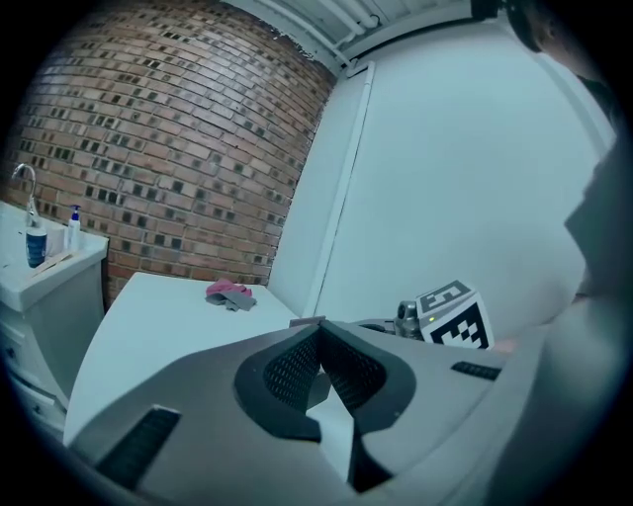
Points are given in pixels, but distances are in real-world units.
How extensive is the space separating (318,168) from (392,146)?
0.395 meters

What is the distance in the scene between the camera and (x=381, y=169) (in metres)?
0.473

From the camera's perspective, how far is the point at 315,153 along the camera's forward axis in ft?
2.608

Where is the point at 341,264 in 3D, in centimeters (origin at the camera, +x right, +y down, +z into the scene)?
(8.4, 4.0, 51.8)

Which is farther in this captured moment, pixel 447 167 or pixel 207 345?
pixel 447 167

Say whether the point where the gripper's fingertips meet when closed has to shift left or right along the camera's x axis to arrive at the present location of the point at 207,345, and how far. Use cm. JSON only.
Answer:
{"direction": "left", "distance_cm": 25.6}

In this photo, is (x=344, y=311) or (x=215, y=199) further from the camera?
(x=215, y=199)

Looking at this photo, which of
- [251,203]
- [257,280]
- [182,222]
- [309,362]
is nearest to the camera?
[309,362]

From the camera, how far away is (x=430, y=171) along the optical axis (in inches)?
13.83

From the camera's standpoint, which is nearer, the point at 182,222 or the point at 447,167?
the point at 447,167

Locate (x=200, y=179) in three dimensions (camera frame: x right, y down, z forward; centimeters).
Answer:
(-52.5, -33.0, 52.5)

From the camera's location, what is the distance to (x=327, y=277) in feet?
1.802

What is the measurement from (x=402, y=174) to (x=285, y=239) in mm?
634

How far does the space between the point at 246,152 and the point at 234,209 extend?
29.7cm

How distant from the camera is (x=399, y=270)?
1.246 feet

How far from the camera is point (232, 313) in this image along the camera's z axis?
1.411 ft

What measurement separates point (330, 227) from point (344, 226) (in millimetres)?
52

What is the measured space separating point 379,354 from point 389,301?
0.369 meters

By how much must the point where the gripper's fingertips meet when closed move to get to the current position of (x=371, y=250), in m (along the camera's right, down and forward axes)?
(0.159, -0.061, 0.340)

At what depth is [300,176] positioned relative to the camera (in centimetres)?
85.5

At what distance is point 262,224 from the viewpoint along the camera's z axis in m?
0.777

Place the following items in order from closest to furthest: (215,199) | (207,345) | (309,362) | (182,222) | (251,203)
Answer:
(309,362), (207,345), (182,222), (215,199), (251,203)

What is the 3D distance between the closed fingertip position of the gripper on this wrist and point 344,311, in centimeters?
39.4

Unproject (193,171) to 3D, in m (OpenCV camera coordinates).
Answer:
(-0.548, -0.361, 0.496)

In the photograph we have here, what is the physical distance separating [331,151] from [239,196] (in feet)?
1.705

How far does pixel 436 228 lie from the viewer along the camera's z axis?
0.328 meters

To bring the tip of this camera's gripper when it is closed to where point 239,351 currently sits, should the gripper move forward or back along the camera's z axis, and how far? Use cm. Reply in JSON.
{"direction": "back", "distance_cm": 4.7}
